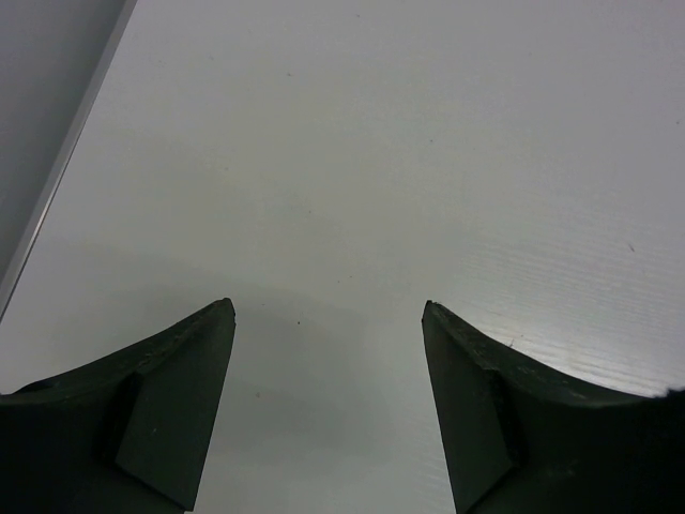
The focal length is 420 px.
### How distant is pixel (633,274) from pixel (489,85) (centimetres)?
14.6 cm

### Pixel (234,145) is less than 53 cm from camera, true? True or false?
true

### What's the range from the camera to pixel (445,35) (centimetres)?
28.2 cm

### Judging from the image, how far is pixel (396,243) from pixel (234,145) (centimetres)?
12.5 cm

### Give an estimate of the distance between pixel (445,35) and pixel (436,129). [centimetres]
6.9 cm

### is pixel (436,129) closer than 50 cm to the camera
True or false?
true

